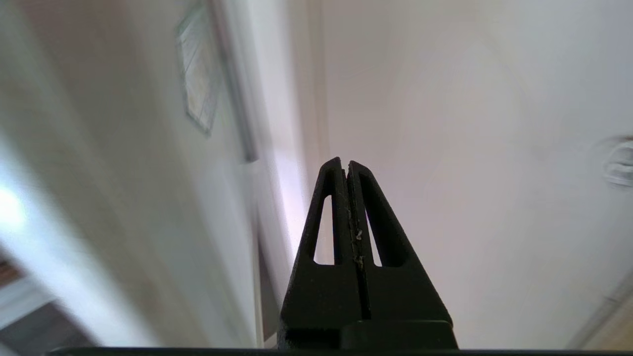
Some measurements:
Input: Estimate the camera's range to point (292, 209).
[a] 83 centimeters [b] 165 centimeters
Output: [a] 83 centimeters
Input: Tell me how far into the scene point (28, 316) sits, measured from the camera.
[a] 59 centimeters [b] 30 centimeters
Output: [a] 59 centimeters
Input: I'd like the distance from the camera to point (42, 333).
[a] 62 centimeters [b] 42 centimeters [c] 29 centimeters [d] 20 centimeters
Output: [a] 62 centimeters
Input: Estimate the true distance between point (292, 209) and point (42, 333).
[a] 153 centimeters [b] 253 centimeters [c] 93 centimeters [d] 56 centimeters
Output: [d] 56 centimeters
